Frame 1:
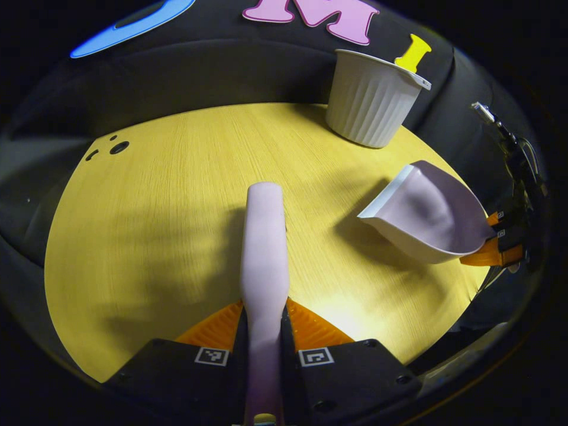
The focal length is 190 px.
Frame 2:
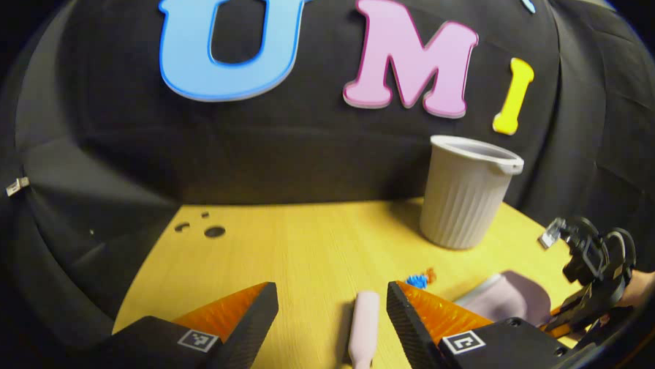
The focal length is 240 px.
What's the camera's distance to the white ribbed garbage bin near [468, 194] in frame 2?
43.4 cm.
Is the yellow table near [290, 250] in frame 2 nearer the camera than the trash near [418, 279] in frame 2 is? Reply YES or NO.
NO.
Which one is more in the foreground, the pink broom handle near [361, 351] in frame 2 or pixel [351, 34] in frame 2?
The pink broom handle near [361, 351] in frame 2.
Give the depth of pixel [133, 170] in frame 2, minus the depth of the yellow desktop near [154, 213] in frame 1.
20.1 cm.
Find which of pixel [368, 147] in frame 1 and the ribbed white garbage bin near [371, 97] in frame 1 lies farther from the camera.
Pixel [368, 147] in frame 1.
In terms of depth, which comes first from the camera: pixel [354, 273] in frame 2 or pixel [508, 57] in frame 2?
Pixel [354, 273] in frame 2.
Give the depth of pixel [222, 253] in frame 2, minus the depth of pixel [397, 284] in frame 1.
23.7 cm.
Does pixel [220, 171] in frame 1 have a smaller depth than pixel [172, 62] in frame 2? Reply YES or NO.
YES.
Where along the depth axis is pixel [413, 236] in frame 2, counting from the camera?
54.7 cm.
